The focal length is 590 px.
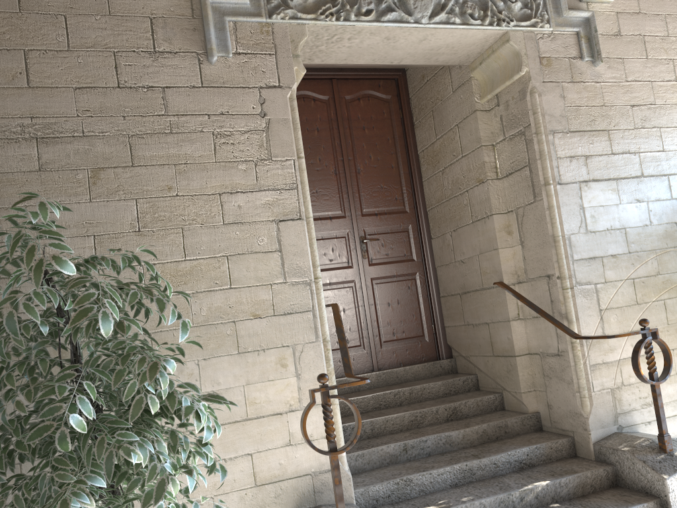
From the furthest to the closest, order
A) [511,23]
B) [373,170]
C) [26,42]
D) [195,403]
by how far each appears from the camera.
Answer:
1. [373,170]
2. [511,23]
3. [26,42]
4. [195,403]

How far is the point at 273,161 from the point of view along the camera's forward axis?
101 inches

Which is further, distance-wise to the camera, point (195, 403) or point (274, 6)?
point (274, 6)

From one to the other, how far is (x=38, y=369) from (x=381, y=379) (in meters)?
2.42

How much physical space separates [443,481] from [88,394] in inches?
72.5

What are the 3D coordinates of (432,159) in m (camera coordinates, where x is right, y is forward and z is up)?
(0.63, 3.95, 0.82)

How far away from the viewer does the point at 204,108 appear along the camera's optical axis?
250cm

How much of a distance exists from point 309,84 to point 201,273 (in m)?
2.04

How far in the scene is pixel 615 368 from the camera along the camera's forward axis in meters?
3.02

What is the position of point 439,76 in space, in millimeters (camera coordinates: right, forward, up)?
(644, 3738, 1307)

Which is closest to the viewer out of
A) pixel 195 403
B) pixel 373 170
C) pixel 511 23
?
pixel 195 403

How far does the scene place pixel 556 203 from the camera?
3032 millimetres

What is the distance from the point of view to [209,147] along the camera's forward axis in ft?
8.17

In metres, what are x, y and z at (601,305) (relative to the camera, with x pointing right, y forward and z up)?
(1.37, 3.04, -0.12)

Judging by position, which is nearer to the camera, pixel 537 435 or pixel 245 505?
pixel 245 505

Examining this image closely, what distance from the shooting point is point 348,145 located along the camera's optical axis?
3.99 m

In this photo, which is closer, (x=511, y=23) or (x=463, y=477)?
(x=463, y=477)

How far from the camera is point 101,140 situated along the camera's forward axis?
2357 millimetres

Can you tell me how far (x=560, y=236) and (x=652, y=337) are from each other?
649 millimetres

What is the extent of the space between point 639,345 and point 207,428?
201cm

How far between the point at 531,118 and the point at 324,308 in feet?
5.06

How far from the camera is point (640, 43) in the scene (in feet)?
10.9

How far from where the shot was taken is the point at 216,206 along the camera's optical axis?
2472 mm
